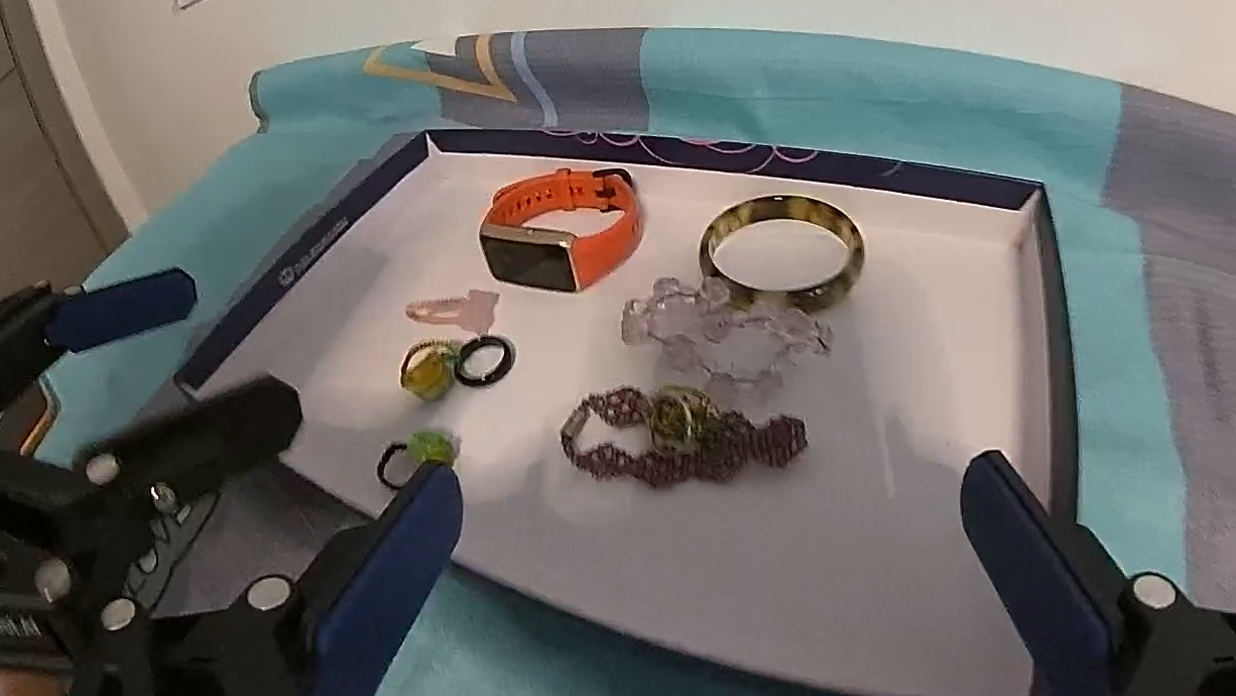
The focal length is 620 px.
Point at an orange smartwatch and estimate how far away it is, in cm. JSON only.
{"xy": [528, 256], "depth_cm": 22.5}
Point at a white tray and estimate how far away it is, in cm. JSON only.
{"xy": [836, 571], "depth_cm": 14.5}
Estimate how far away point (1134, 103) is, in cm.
23.9
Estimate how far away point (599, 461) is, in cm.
17.5
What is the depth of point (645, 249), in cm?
24.5
